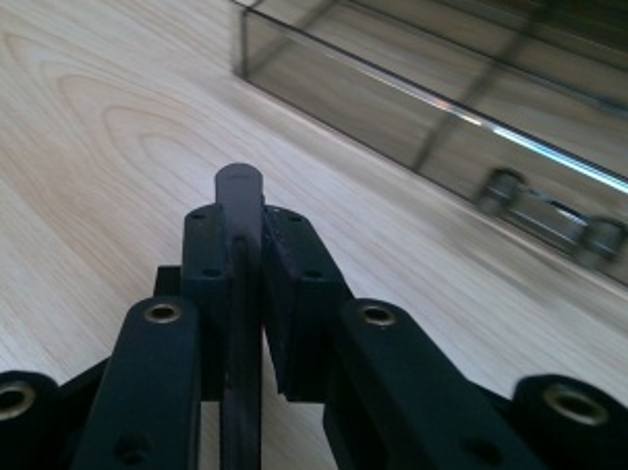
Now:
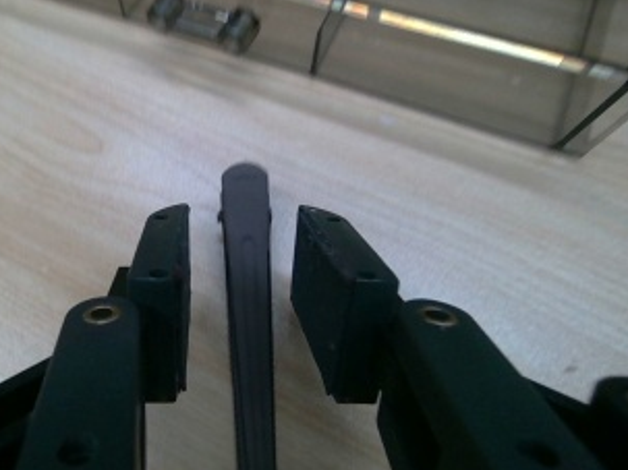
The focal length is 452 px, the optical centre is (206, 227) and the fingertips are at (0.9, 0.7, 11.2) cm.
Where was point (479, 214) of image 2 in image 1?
out of view
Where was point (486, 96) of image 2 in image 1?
out of view
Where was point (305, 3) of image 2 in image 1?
out of view
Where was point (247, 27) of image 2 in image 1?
[614, 241]
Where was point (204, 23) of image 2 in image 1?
[551, 219]
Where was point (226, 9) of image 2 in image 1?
[583, 213]
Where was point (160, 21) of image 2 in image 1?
[493, 203]
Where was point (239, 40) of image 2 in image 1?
[607, 256]
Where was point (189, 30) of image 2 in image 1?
[532, 222]
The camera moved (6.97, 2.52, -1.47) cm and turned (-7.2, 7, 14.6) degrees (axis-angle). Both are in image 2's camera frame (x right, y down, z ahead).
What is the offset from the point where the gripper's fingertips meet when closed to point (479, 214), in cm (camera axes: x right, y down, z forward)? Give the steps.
Match in image 1: out of view, so can't triangulate
Estimated depth ≈ 12.0 cm
Right of the camera = (x − centre x) × depth / focal length = (479 − 206) × 12.0 / 452 = 7.2 cm
Down from the camera = (y − centre y) × depth / focal length = (214 − 227) × 12.0 / 452 = -0.3 cm
From the fingertips = (right, down, depth) − fingertips = (7.2, -0.3, 12.0) − (0.9, 0.7, 11.2) = (6.3, -1.0, 0.8) cm
Between the fingers? no
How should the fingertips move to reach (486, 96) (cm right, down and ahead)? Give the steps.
Match in image 1: out of view, so can't triangulate
Estimated depth ≈ 12.2 cm
Right of the camera = (x − centre x) × depth / focal length = (486 − 206) × 12.2 / 452 = 7.6 cm
Down from the camera = (y − centre y) × depth / focal length = (96 − 227) × 12.2 / 452 = -3.5 cm
From the fingertips = (right, down, depth) − fingertips = (7.6, -3.5, 12.2) − (0.9, 0.7, 11.2) = (6.7, -4.2, 1.0) cm
Between the fingers? no
